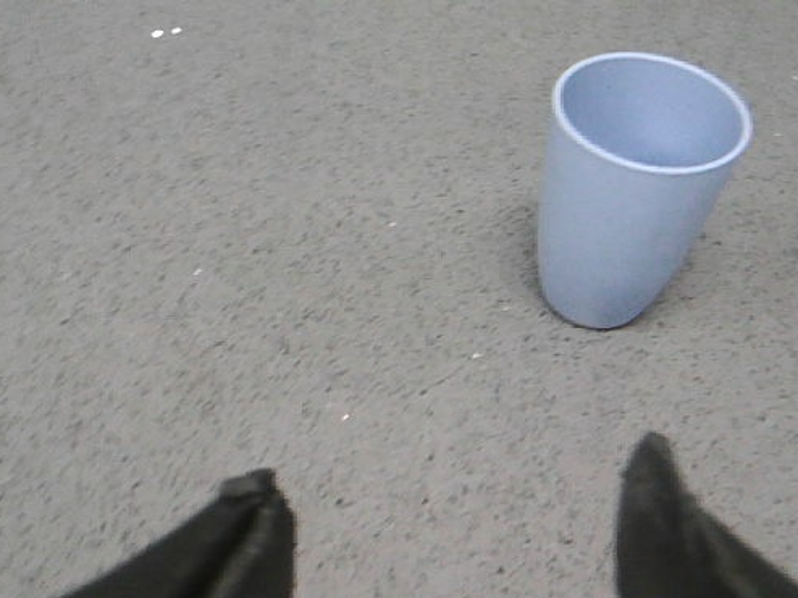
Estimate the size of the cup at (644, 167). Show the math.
True size ≈ 11.7 cm
Edge pixels: (627, 322), (658, 55)
Apparent size = sqrt((658 - 627)^2 + (322 - 55)^2) = 269 px
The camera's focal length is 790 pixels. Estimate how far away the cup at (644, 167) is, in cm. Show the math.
Distance from the camera = focal length * true size / apparent size = 790 * 11.7 / 269 = 34.4 cm
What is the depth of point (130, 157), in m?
0.43
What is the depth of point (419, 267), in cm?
39.5
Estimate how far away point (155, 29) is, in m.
0.50
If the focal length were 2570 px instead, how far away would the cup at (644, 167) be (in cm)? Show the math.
Distance from the camera = focal length * true size / apparent size = 2570 * 11.7 / 269 = 111.8 cm
